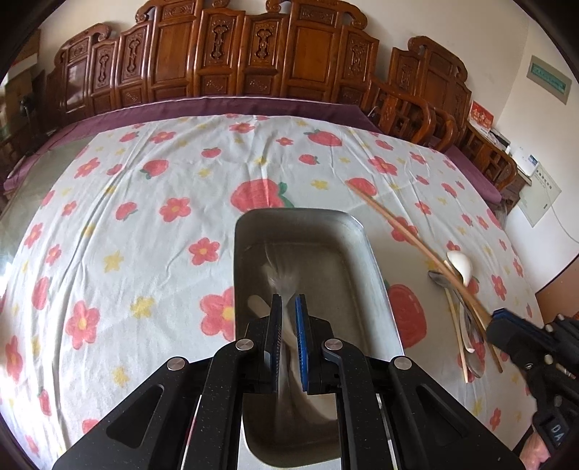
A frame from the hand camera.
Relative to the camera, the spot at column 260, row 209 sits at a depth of 20 centimeters.
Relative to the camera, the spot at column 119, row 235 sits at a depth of 22 centimeters.
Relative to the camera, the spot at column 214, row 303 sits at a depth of 19 centimeters.
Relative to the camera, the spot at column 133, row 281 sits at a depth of 19 centimeters.
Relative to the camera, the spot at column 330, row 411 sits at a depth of 15 centimeters.
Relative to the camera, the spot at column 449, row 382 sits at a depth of 17 centimeters.
